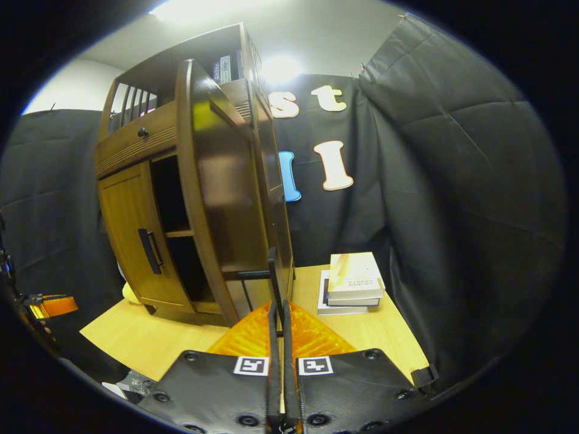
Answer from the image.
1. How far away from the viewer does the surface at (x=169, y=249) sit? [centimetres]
about 43.7 cm
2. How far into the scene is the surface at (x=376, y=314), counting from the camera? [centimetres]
about 46.8 cm
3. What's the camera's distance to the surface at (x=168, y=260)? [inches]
about 17.0 in
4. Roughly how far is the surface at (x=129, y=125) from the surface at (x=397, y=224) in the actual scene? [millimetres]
about 1123 mm
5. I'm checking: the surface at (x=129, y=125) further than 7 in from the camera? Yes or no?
yes
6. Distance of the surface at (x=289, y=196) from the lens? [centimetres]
about 101.1 cm
